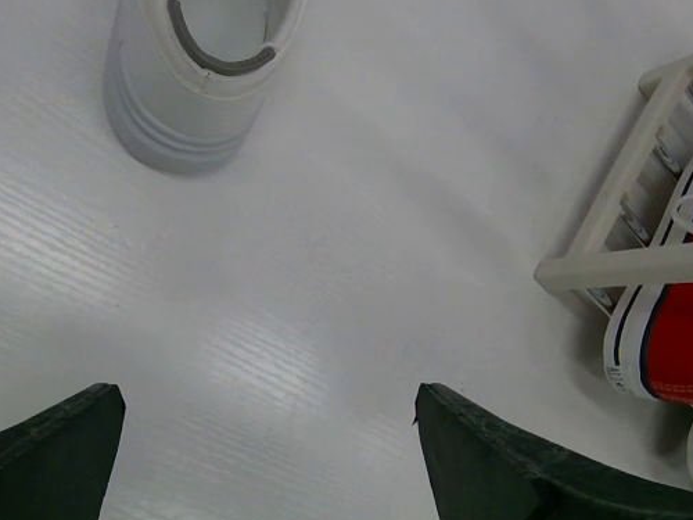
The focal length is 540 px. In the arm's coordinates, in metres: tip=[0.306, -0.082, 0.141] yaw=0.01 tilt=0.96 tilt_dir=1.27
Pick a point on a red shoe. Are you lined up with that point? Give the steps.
Red shoe: pixel (674, 341)
Going straight down, the gripper lands at: (173, 369)
Offset right in the picture ~ 0.274 m
Offset up in the picture ~ 0.011 m
Picture right, in the arm's axes = (cos(yaw), sin(yaw)) = (cos(0.01), sin(0.01)) = (1.000, 0.010)
Picture up, in the arm's axes = (-sin(yaw), cos(yaw)) = (-0.010, 1.000)
Move = offset right * picture right + offset up * picture up = 0.274 * (1.000, 0.010) + 0.011 * (-0.010, 1.000) = (0.274, 0.014) m
Target = tip + move = (0.306, -0.082) + (0.274, 0.014) = (0.580, -0.068) m
Distance to move = sqrt(0.274**2 + 0.014**2) = 0.274 m
Lined up (within 0.02 m)? 0.274 >= 0.02, so no
